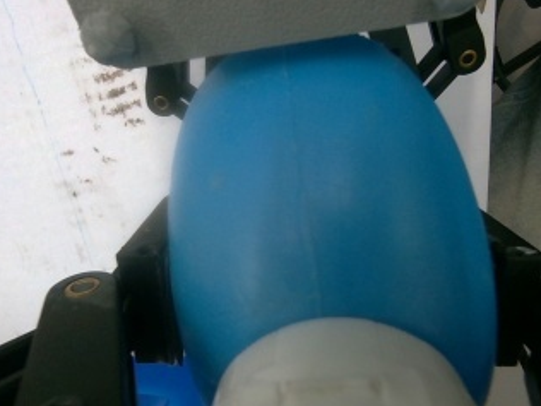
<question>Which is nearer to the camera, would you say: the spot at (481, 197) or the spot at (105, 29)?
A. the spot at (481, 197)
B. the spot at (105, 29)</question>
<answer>B</answer>
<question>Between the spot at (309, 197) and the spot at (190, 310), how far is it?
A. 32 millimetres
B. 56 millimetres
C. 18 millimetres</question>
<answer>A</answer>
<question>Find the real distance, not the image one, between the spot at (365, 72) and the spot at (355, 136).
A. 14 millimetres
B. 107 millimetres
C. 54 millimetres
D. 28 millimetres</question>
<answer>A</answer>
